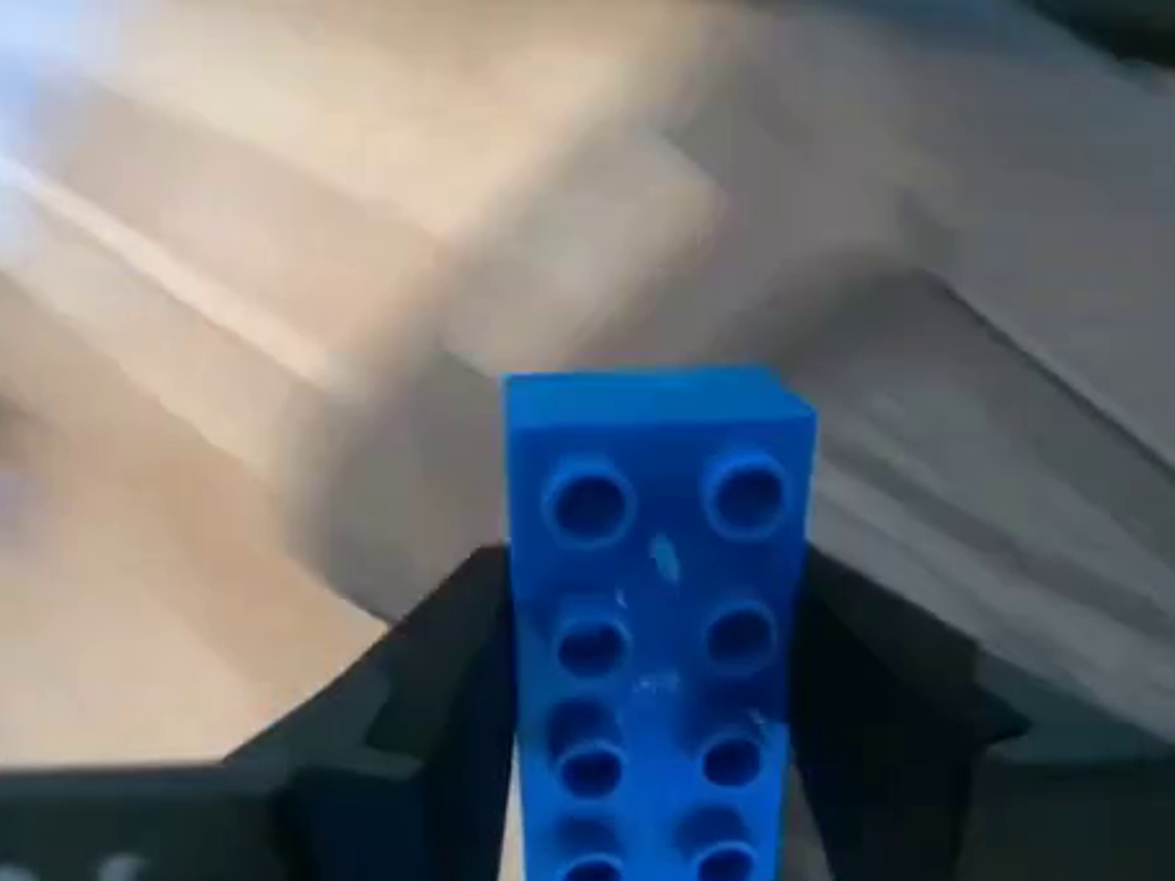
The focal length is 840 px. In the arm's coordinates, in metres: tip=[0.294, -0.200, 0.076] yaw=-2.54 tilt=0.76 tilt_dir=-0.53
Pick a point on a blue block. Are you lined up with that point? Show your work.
Blue block: at (657, 626)
Spot straight below the gripper: (648, 578)
Error right in the picture: about 0.007 m
Error up in the picture: about -0.008 m
Picture right, in the arm's axes = (cos(yaw), sin(yaw)) = (cos(-2.54), sin(-2.54)) = (-0.824, -0.566)
Picture up, in the arm's axes = (-sin(yaw), cos(yaw)) = (0.566, -0.824)
Move = error right * picture right + error up * picture up = 0.007 * (-0.824, -0.566) + (-0.008) * (0.566, -0.824) = (-0.010, 0.003) m
New position = tip + move = (0.294, -0.200) + (-0.010, 0.003) = (0.284, -0.197) m
Length of the move = sqrt((-0.010)^2 + 0.003^2) = 0.010 m
Lined up (within 0.02 m)? 0.010 < 0.02, so yes
